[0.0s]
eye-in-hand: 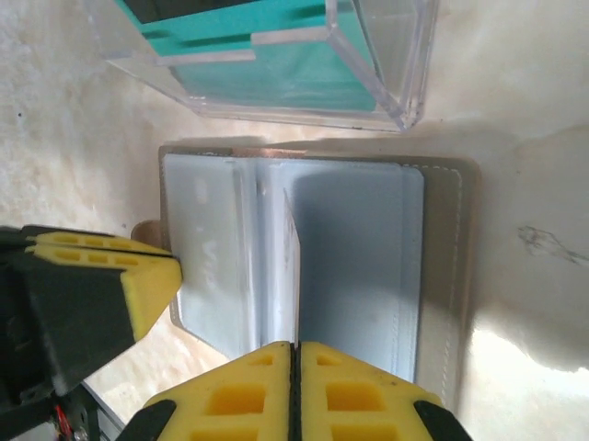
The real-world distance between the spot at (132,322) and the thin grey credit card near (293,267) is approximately 7.9 cm.
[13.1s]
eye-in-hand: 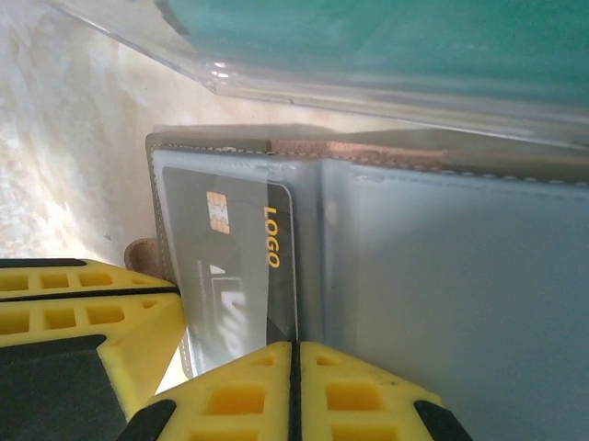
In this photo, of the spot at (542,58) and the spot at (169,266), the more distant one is the spot at (169,266).
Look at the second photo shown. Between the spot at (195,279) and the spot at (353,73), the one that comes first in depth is the spot at (353,73).
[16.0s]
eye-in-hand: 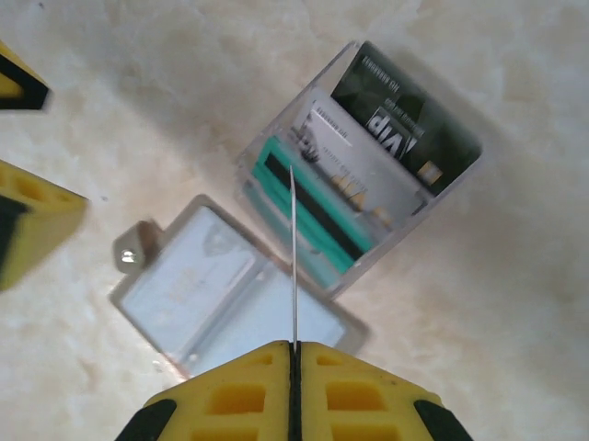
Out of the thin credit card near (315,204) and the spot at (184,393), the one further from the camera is the thin credit card near (315,204).
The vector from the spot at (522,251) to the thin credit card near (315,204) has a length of 14.4 cm.
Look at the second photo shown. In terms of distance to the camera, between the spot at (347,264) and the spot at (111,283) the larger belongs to the spot at (111,283).
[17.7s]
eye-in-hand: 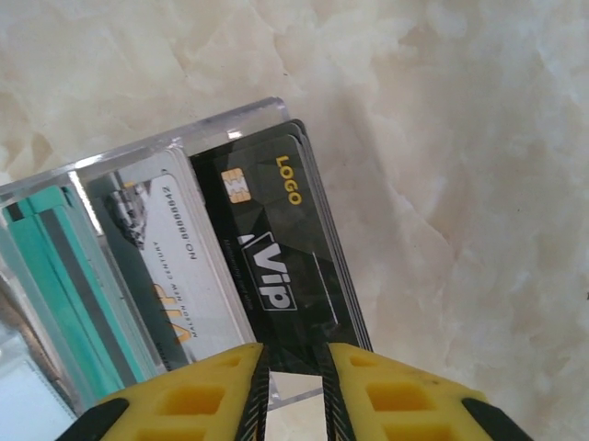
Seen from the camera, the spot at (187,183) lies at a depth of 10.9 cm.
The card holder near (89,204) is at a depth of 11.5 cm.
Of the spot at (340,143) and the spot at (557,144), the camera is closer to the spot at (340,143).
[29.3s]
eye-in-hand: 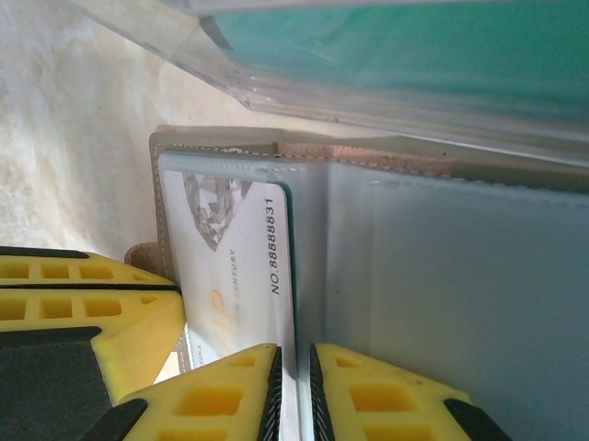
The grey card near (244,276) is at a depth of 10.0 cm.
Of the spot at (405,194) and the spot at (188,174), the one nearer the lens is the spot at (405,194).
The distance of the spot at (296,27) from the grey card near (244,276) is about 6.3 cm.
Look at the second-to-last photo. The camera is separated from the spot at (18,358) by 15.1 cm.
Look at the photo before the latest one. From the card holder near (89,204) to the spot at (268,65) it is 10.0 cm.
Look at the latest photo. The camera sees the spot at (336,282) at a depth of 8.4 cm.
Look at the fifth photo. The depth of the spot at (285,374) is 9.9 cm.
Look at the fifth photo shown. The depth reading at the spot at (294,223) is 8.5 cm.
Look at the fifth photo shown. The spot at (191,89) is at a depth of 10.8 cm.
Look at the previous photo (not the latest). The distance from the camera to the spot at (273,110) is 17.1 cm.
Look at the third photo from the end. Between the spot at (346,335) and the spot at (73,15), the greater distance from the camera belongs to the spot at (73,15).
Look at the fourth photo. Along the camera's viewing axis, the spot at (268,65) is 16.7 cm out.
